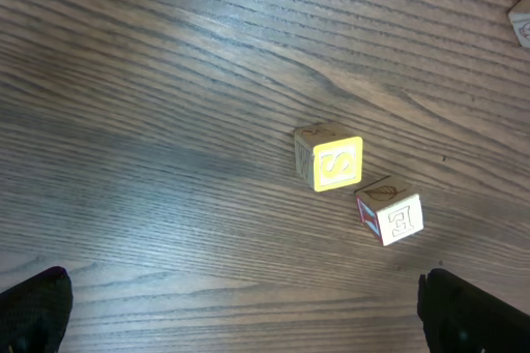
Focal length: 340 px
How deep is the pale wooden block @ [388, 199] relative to the fingertips, in the gripper's pointing direction? Use millimetres. 117 mm.
How far do I need to slide sideways to line up with the pale wooden block @ [388, 199]? Use millimetres. 97 mm to the right.
